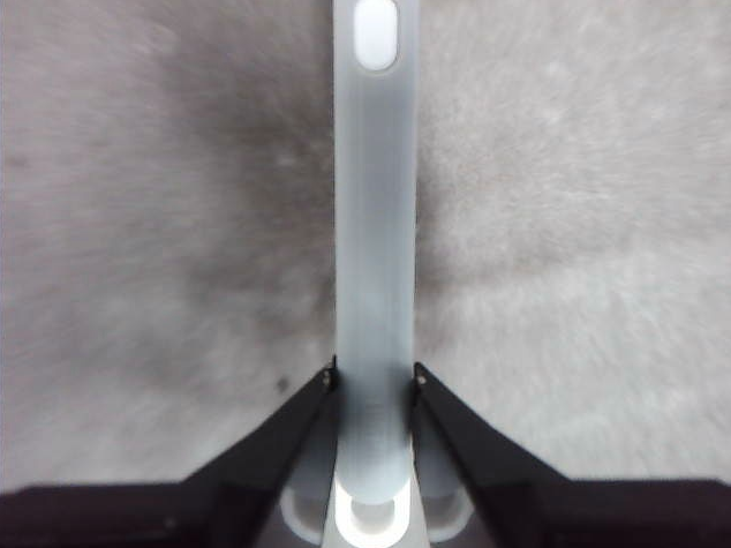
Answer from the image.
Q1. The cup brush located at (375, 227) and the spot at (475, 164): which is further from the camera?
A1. spot at (475, 164)

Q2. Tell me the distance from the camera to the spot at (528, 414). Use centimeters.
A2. 20.3

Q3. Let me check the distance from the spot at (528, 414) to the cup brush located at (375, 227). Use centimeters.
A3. 12.5

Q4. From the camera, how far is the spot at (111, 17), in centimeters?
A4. 20.5

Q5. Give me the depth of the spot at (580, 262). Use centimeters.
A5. 21.7

